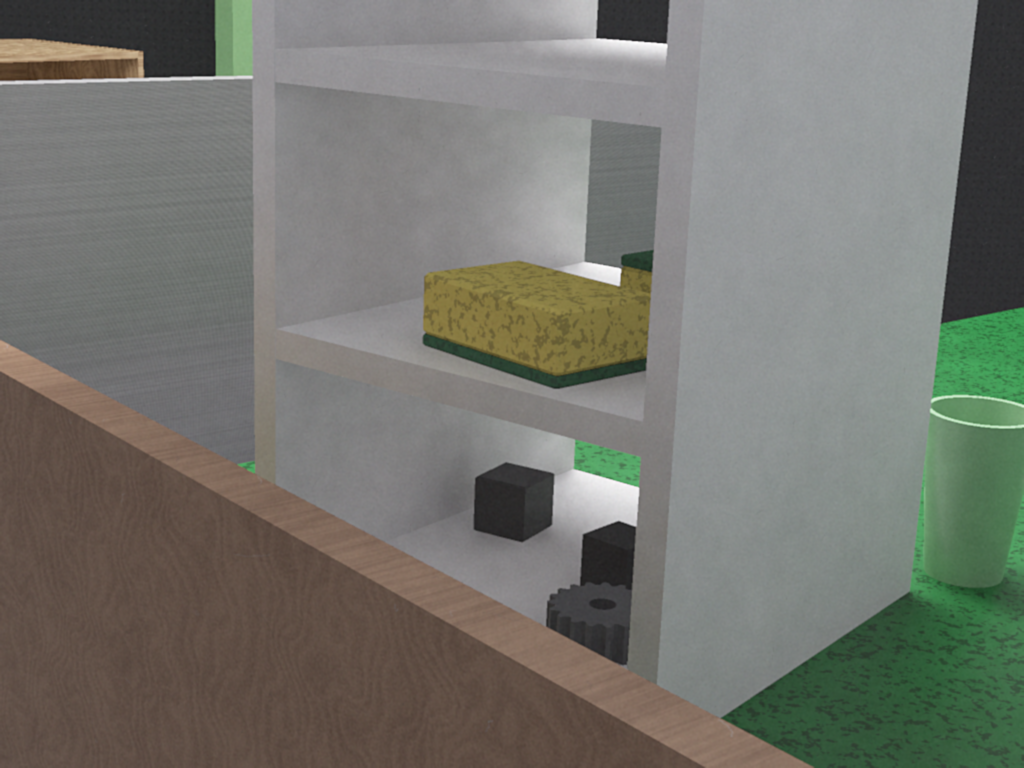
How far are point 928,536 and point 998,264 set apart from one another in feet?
13.492

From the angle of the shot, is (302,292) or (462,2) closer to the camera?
(302,292)

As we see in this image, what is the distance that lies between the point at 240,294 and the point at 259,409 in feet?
1.565

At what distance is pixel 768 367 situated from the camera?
27.83 inches

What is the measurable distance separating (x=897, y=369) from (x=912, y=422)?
44 mm

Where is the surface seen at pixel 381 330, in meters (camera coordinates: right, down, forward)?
(-0.067, -0.027, 0.801)

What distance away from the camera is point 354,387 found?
2.791 feet

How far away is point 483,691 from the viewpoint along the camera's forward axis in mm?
411

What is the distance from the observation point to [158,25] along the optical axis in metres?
4.379

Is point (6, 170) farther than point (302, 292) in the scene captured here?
Yes

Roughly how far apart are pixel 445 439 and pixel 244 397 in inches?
16.56

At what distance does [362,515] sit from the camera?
0.877 metres

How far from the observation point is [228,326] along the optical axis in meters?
1.274

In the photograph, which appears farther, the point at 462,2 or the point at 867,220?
the point at 462,2

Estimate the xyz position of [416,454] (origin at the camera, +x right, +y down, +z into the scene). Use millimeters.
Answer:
(-55, 41, 904)

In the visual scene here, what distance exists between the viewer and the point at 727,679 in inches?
28.99

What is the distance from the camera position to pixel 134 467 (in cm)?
55.5
